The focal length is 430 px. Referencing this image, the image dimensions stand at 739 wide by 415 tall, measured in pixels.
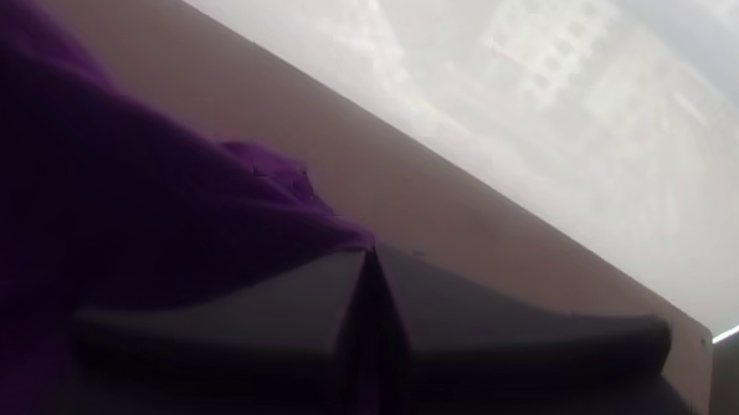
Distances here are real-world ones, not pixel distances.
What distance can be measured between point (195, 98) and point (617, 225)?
1.861ft

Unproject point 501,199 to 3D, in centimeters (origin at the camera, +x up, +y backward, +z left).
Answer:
(0.5, -35.0, -11.1)

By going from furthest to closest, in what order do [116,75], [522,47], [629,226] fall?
[629,226] > [522,47] > [116,75]

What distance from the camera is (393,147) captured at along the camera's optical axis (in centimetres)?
34.7

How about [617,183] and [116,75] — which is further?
[617,183]

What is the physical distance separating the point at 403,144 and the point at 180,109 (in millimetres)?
184

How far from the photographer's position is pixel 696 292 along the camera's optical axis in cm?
54.8

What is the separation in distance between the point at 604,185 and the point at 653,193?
0.074m

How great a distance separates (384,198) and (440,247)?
55 mm

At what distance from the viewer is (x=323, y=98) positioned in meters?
0.355

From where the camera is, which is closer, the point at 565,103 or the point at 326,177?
the point at 326,177

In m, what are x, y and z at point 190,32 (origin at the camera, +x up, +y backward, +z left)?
(0.159, -0.352, 0.170)

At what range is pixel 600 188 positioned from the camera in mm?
528

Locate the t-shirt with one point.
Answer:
(62, 158)

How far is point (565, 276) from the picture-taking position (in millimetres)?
327

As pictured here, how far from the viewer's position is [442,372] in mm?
40

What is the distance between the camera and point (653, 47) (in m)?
0.375

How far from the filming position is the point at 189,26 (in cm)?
35.6
